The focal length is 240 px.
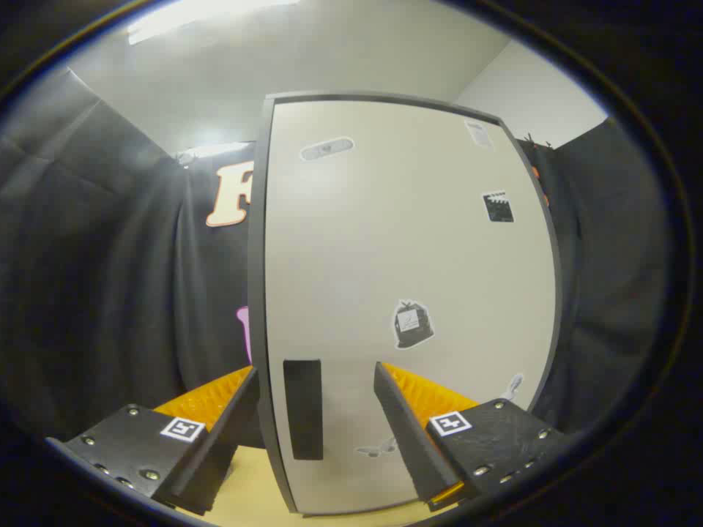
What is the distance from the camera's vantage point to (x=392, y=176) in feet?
0.711

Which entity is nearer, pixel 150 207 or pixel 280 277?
pixel 280 277

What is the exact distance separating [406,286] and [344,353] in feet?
0.315

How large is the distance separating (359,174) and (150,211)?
0.764 meters

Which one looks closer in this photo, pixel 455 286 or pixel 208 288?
pixel 455 286

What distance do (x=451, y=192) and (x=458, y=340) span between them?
0.539 feet

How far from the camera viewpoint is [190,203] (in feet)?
2.375

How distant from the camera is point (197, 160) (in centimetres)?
81.9

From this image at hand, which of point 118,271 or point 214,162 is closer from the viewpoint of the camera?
point 118,271

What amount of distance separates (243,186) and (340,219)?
76.5 cm

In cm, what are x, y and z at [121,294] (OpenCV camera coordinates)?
(-63.0, 9.3, 43.2)

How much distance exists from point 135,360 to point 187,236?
50.4 centimetres

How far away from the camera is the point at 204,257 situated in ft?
2.226

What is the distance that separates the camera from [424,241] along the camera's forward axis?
0.679ft

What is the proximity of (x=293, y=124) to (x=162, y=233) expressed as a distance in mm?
684

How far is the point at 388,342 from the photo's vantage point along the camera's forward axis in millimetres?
217

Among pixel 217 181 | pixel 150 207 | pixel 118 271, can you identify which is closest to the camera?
pixel 118 271

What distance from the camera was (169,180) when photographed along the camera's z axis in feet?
2.192

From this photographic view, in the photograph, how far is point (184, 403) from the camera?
0.071 meters

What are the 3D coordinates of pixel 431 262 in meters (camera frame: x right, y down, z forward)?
(0.071, -0.002, 0.205)

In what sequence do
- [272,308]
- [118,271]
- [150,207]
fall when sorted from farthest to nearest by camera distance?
[150,207] > [118,271] > [272,308]

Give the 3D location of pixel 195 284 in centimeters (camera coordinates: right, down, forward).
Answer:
(-48.4, 7.2, 63.3)

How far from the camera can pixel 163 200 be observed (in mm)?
637
